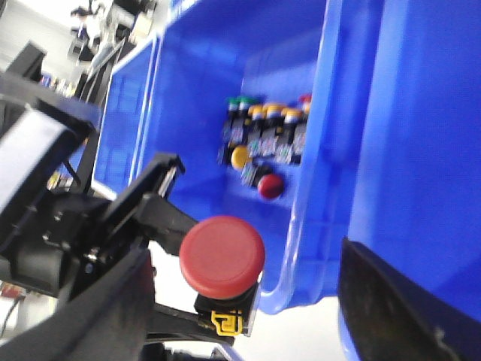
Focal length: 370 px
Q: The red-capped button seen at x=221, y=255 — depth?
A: ~17.2cm
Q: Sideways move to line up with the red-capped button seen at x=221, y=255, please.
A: 1.0cm left
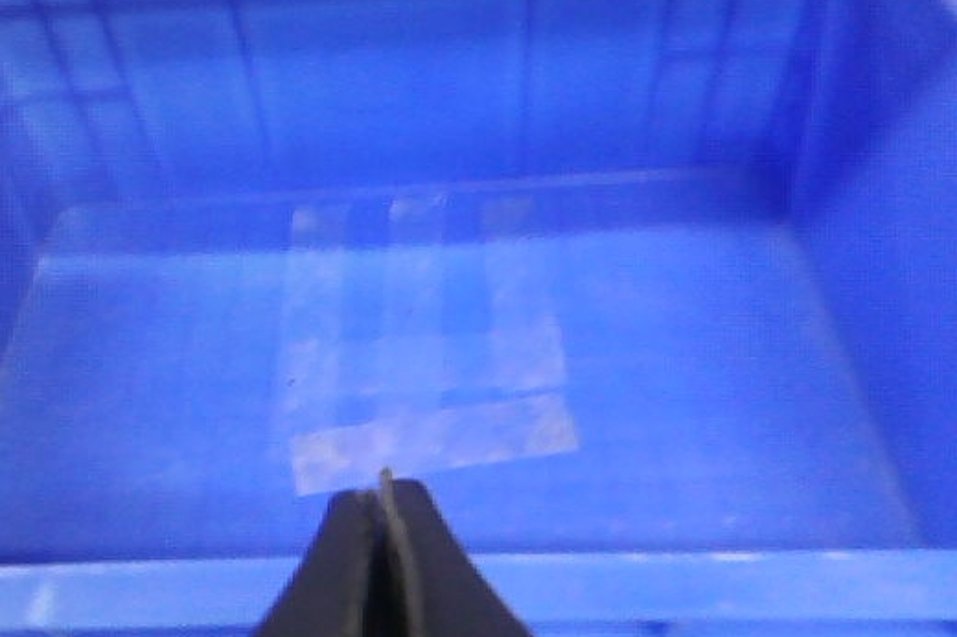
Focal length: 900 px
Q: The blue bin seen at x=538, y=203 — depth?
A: ~46.2cm
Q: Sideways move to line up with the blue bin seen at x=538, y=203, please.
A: 8.8cm right
